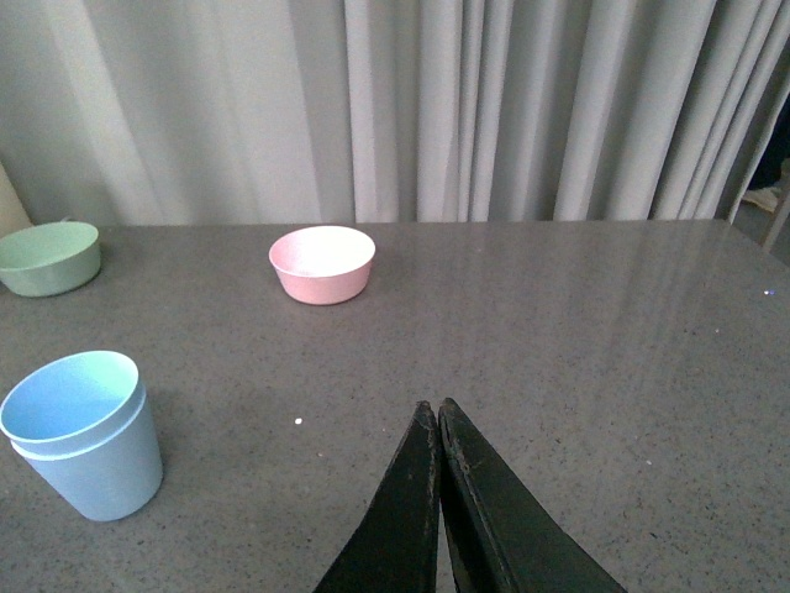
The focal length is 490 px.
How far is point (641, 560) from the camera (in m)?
0.307
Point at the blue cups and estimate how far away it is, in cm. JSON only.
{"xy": [85, 433], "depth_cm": 28.0}
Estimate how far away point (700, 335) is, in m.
0.499
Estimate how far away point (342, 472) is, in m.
0.363
